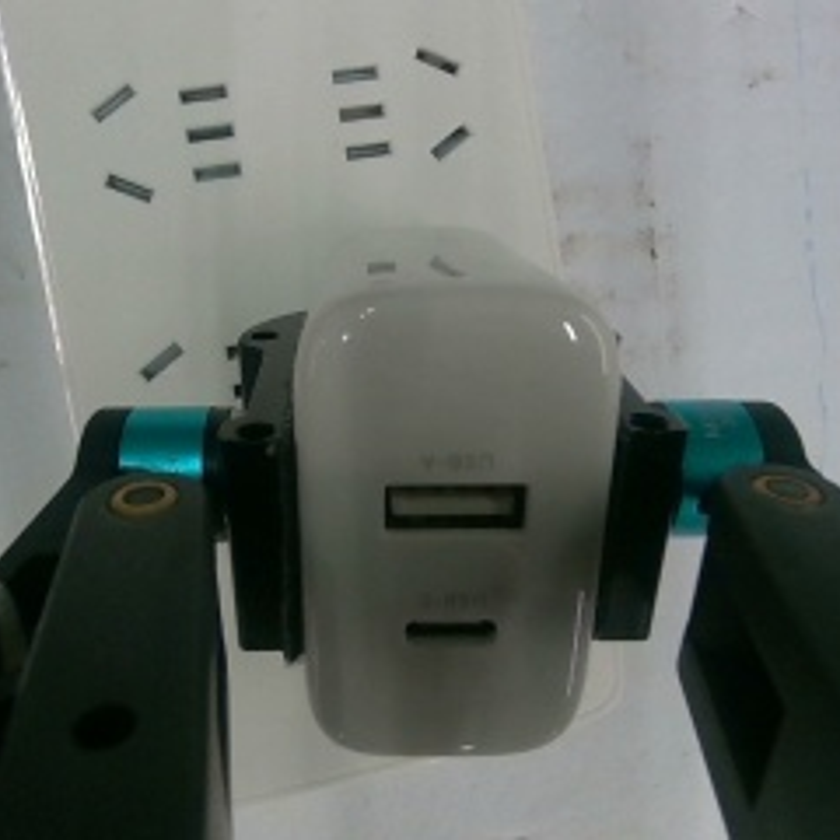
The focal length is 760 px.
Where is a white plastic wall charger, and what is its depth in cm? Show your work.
Pixel: (456, 376)
Edges: (302, 493), (607, 493)
Span in pixels = 607 − 302 = 305 px
Actual span ≈ 3.3 cm
Distance = focal length × actual span / span in pixels = 760 × 3.3 / 305 = 8.2 cm
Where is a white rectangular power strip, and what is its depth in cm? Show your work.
Pixel: (250, 127)
Edges: (35, 214), (537, 137)
Span in pixels = √((537 − 35)² + (214 − 137)²) = 508 px
Actual span ≈ 8.4 cm
Distance = focal length × actual span / span in pixels = 760 × 8.4 / 508 = 12.6 cm
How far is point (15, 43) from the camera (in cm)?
11.9
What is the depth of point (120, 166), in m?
0.122
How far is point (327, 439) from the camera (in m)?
0.081
